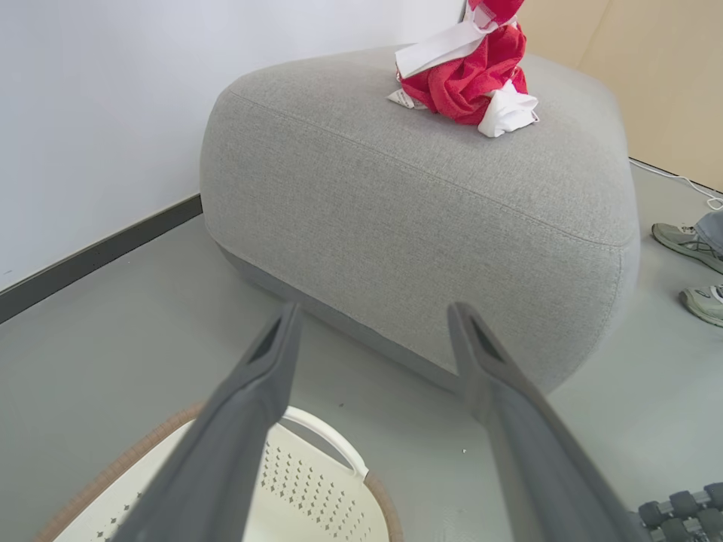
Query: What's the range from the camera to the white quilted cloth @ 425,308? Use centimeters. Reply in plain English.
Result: I can't find the white quilted cloth in this picture.
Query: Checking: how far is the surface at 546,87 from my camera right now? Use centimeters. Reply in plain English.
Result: Depth: 60.1 centimetres.
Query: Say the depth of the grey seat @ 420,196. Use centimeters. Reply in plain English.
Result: Around 35.8 centimetres.
